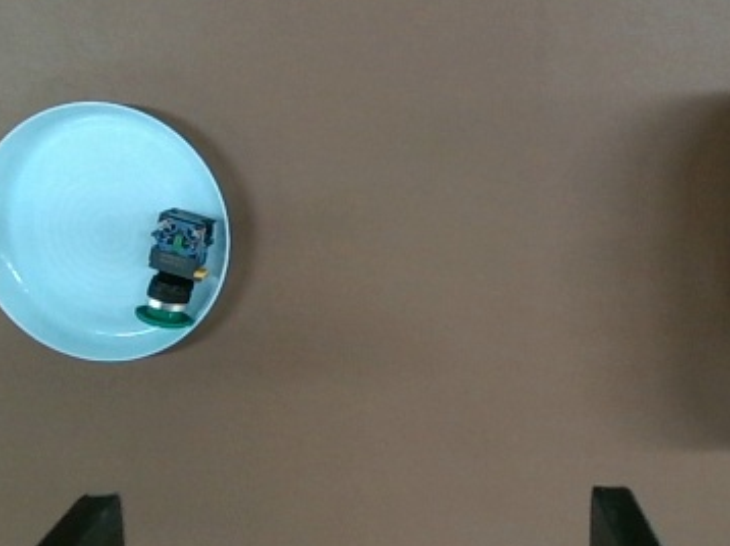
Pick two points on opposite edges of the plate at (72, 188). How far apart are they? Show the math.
True span ≈ 18.5 cm
Edges: (99, 102), (99, 359)
Span in the image = 359 - 102 = 257 px
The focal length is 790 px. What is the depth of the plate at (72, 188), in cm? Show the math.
Depth = focal length × true span / span in the image = 790 × 18.5 / 257 = 56.9 cm
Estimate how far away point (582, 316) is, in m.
0.561
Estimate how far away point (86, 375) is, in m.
0.590
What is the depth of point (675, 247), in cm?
55.0
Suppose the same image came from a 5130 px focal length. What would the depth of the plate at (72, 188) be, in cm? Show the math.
Depth = focal length × true span / span in the image = 5130 × 18.5 / 257 = 369.3 cm
